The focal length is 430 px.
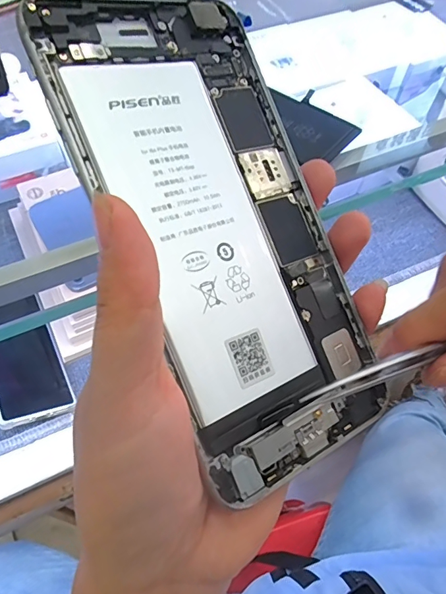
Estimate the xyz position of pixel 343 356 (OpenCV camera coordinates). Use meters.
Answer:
(0.043, 0.021, 0.151)

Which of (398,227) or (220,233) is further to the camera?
(398,227)

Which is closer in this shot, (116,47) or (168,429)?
(168,429)

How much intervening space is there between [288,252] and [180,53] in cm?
7.5

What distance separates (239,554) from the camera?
12.3 cm

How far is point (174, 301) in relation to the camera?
12.6 cm

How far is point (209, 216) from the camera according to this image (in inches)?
5.46

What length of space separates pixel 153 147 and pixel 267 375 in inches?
3.12

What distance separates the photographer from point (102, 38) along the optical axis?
13.8 centimetres

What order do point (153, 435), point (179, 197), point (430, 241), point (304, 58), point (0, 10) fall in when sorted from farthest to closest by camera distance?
point (304, 58) > point (430, 241) > point (0, 10) > point (179, 197) > point (153, 435)

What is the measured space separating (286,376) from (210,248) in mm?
48

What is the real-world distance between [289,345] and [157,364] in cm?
5.1

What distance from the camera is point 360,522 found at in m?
0.478

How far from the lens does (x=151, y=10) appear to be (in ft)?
0.481

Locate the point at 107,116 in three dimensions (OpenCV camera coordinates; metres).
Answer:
(-0.034, -0.053, 0.130)

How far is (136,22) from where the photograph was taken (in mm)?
146

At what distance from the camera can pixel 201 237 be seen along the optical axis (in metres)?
0.136

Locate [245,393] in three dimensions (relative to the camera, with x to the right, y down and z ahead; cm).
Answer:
(0.7, 3.0, 12.9)

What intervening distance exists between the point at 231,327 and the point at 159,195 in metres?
0.046

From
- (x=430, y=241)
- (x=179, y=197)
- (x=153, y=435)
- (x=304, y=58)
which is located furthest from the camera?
(x=304, y=58)

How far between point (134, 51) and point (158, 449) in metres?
0.123

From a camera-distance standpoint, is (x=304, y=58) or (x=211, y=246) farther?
(x=304, y=58)

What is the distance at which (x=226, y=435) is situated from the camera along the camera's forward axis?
124 mm
